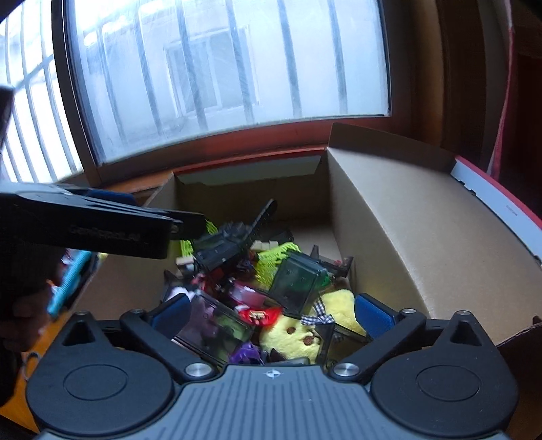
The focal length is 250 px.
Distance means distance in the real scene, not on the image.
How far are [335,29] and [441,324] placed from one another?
631 millimetres

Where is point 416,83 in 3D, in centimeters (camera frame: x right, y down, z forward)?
(28.0, -29.8, 36.7)

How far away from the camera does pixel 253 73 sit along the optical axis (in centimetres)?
50.2

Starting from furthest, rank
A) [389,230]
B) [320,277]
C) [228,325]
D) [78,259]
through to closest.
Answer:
[78,259]
[320,277]
[228,325]
[389,230]

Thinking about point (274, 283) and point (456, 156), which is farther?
point (456, 156)

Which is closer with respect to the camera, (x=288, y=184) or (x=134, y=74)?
(x=288, y=184)

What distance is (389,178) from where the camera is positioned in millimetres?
267

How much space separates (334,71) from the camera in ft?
1.626

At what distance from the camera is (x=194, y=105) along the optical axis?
0.541m

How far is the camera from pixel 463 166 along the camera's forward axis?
32.3 cm

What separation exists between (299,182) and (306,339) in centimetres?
24.7

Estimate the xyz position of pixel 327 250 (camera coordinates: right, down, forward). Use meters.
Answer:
(0.076, 0.020, 0.349)

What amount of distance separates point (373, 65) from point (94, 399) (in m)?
0.693

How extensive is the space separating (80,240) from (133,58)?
2.060 feet

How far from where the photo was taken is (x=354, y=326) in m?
0.194

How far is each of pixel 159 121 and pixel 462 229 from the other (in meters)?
0.665

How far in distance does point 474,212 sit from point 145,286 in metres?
0.400

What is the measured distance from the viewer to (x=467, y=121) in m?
0.312

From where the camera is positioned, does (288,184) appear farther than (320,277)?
Yes

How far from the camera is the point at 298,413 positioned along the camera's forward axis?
42 millimetres

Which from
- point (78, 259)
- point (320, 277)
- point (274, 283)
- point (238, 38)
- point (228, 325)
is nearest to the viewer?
point (228, 325)

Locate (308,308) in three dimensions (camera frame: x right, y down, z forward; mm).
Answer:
(31, 64, 214)

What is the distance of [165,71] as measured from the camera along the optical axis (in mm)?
481
